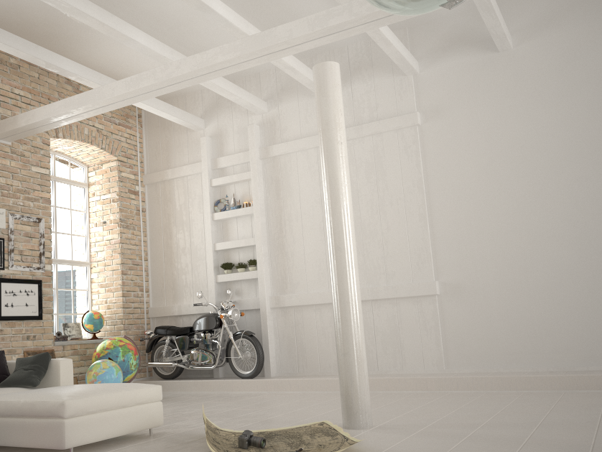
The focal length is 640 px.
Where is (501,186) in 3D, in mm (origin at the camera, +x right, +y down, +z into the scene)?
(2435, -482, 8252)

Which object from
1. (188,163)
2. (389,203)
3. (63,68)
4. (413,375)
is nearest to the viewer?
(63,68)

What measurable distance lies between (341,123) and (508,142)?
344cm

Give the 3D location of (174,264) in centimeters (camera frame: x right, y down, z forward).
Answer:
(-205, 62, 1022)

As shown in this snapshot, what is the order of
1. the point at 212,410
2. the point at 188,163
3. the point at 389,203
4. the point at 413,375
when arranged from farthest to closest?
the point at 188,163, the point at 389,203, the point at 413,375, the point at 212,410

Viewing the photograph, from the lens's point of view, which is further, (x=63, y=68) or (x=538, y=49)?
(x=538, y=49)

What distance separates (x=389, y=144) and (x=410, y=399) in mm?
3461

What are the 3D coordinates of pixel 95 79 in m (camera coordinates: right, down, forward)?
(-2.63, -1.89, 8.00)

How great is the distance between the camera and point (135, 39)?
6.99 metres

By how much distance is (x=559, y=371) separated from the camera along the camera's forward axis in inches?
299

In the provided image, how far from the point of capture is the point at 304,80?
28.5 ft

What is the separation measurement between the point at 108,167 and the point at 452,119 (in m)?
5.30

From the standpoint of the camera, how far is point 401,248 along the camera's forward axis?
8.67 metres

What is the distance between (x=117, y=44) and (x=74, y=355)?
171 inches

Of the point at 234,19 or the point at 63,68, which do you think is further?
the point at 63,68

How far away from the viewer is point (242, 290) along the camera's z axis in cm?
962

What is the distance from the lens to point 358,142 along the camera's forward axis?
9096mm

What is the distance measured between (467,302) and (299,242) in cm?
242

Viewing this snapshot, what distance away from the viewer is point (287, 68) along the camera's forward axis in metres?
8.21

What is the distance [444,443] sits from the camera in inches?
176

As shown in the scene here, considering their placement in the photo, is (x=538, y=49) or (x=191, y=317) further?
(x=191, y=317)

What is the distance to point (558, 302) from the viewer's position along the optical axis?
7840 mm

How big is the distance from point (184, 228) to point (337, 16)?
5.24 meters
